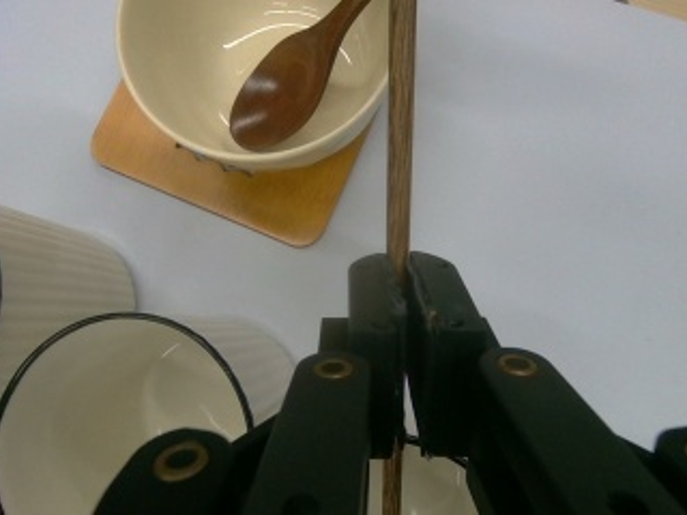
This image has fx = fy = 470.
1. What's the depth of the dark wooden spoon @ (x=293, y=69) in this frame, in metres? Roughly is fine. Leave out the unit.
0.22
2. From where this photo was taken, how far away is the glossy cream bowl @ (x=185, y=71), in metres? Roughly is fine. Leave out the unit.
0.22
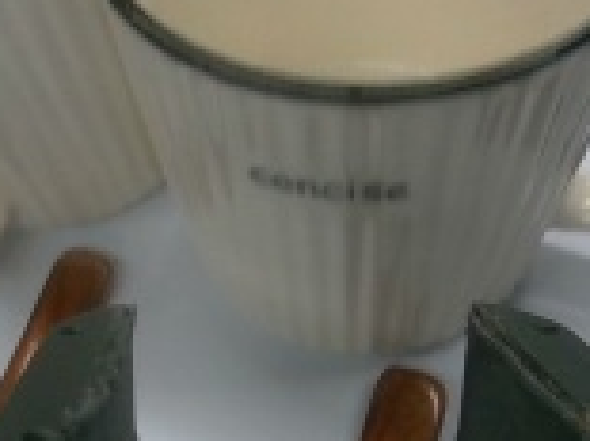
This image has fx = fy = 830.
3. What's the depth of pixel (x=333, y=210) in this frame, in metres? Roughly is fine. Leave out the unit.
0.13
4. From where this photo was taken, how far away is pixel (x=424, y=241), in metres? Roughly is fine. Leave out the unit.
0.14
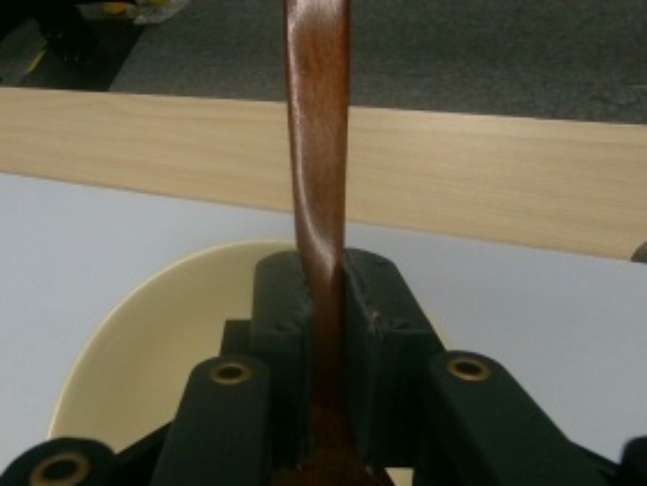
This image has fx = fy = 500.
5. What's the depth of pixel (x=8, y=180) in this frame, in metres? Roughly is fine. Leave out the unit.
0.29
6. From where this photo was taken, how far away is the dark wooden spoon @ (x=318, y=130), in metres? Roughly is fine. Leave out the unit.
0.09
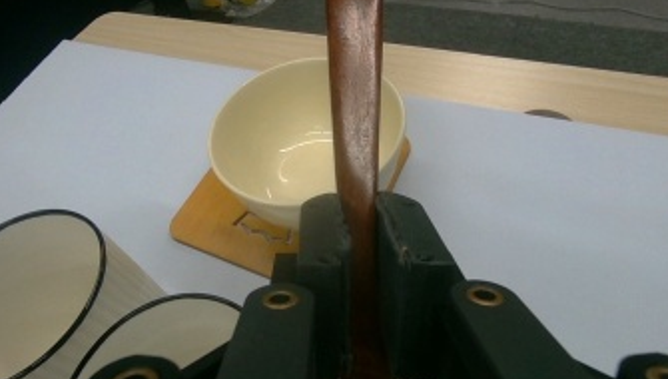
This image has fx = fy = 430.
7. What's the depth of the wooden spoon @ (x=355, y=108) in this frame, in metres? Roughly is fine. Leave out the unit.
0.10
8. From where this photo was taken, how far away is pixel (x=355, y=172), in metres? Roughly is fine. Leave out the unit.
0.10
